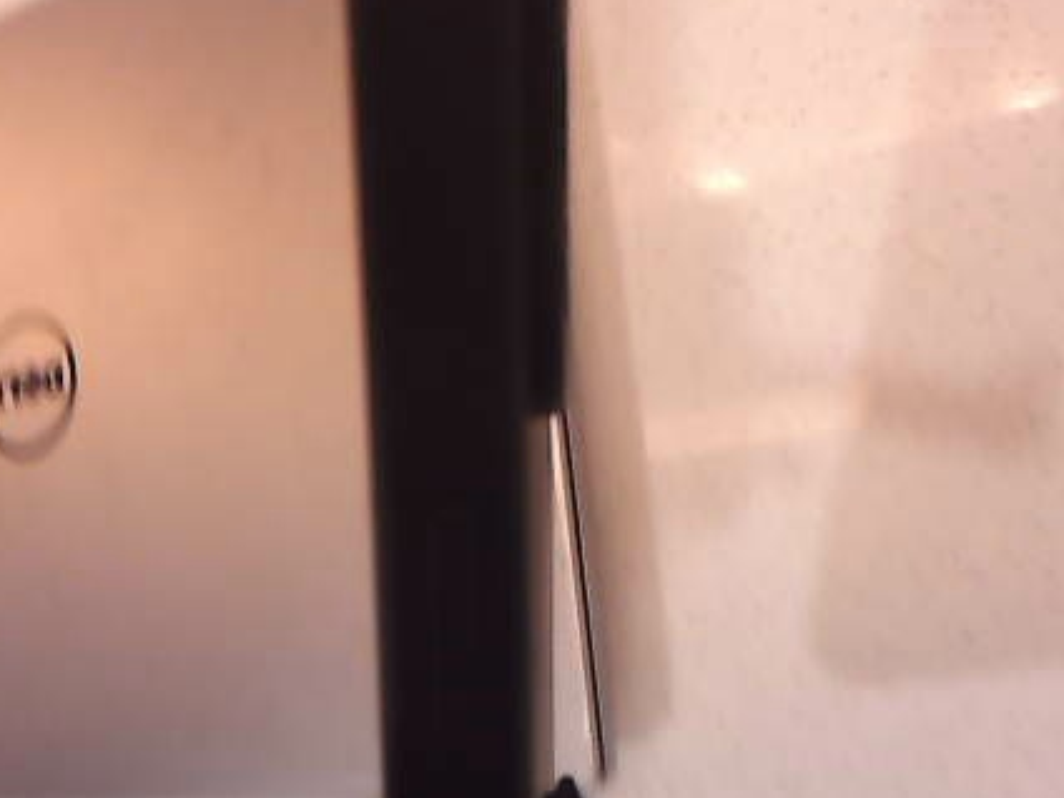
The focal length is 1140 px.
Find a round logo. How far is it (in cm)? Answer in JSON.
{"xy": [26, 362], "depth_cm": 31.1}
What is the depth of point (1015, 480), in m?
0.214
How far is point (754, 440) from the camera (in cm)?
23.7
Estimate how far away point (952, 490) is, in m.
0.219
